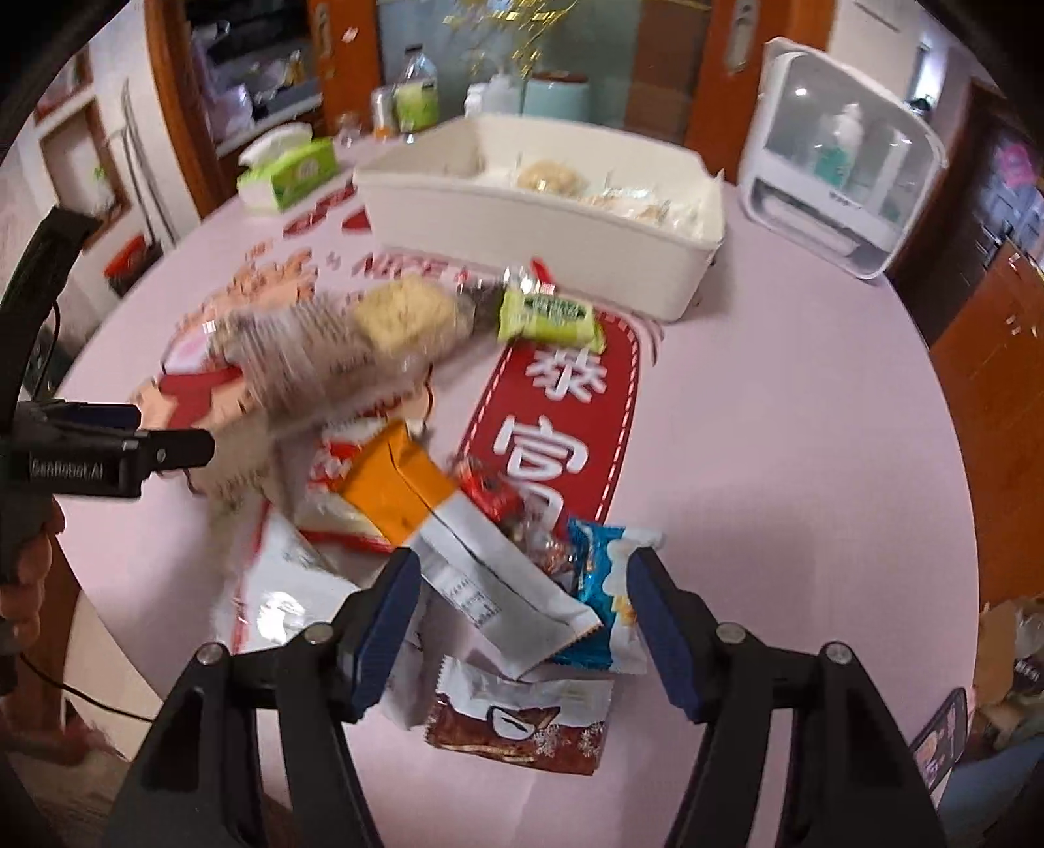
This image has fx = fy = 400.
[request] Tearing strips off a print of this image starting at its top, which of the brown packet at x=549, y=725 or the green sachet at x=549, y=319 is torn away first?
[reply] the green sachet
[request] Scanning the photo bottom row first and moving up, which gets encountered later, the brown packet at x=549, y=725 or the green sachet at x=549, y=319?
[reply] the green sachet
